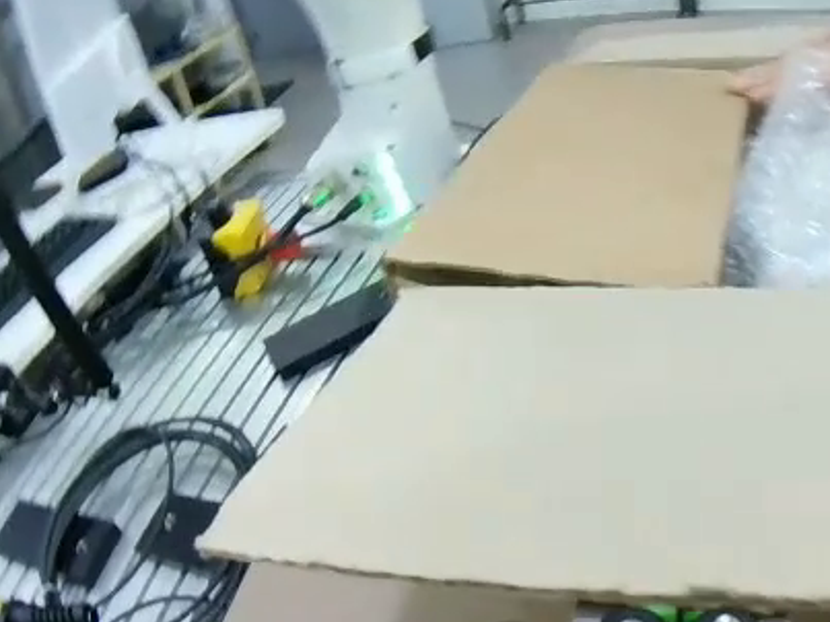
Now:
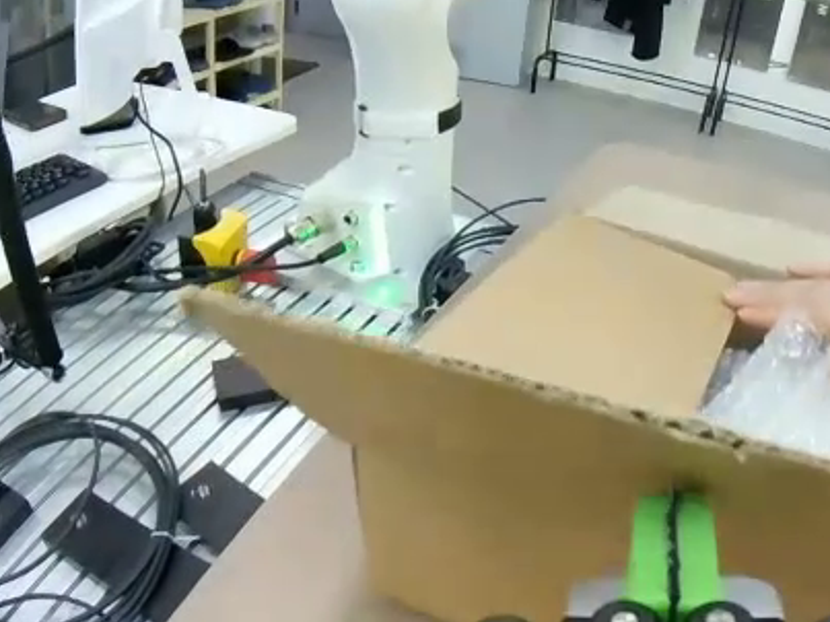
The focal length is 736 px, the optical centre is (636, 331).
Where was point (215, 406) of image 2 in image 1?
[277, 378]
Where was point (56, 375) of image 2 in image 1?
[113, 394]
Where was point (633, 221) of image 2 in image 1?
[618, 50]
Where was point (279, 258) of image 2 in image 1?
[300, 229]
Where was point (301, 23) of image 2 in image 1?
[267, 50]
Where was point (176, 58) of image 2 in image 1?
[149, 95]
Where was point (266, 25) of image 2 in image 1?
[232, 61]
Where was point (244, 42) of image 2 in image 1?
[215, 81]
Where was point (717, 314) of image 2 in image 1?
[727, 103]
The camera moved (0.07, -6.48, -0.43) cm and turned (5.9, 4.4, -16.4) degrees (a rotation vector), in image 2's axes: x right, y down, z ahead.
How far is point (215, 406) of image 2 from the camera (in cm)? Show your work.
In image 1: (277, 378)
Lens distortion: too large to triangulate
Estimated depth ~ 59.1 cm
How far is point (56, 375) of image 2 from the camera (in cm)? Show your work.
In image 1: (113, 394)
Lens distortion: too large to triangulate
Estimated depth ~ 47.3 cm
